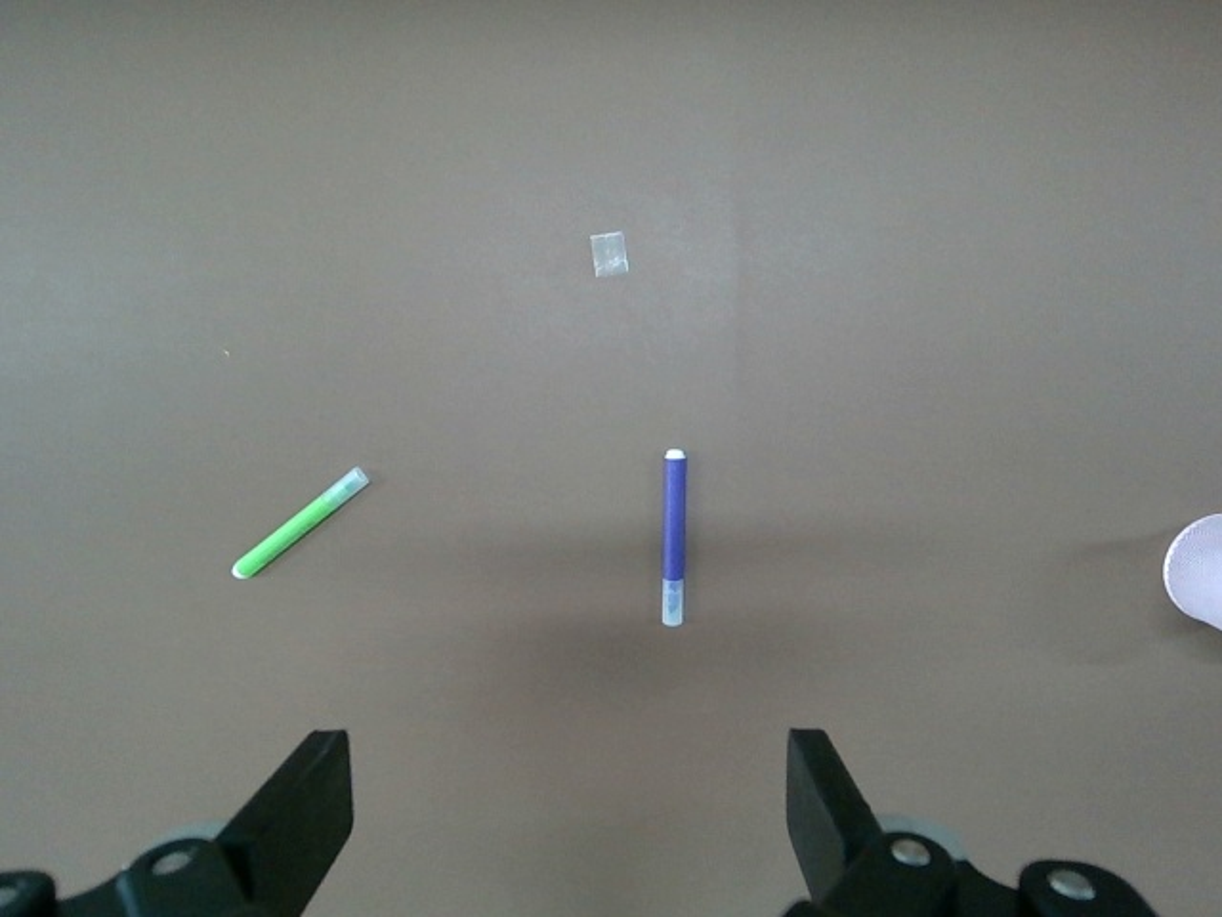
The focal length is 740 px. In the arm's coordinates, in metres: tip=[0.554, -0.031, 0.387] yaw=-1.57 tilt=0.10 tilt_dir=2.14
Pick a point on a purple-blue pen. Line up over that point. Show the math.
Purple-blue pen: at (676, 463)
Going straight down, the gripper lands at: (647, 475)
Offset right in the image ≈ 0.022 m
Offset up in the image ≈ 0.009 m
Image right, in the arm's axes = (cos(yaw), sin(yaw)) = (cos(-1.57), sin(-1.57)) = (0.001, -1.000)
Image up, in the arm's axes = (-sin(yaw), cos(yaw)) = (1.000, 0.001)
Move = offset right * image right + offset up * image up = 0.022 * (0.001, -1.000) + 0.009 * (1.000, 0.001) = (0.009, -0.022) m
New position = tip + move = (0.554, -0.031) + (0.009, -0.022) = (0.563, -0.053) m
Distance to move = sqrt(0.009^2 + (-0.022)^2) = 0.024 m
Already lined up (within 0.02 m)? 0.024 >= 0.02, so no
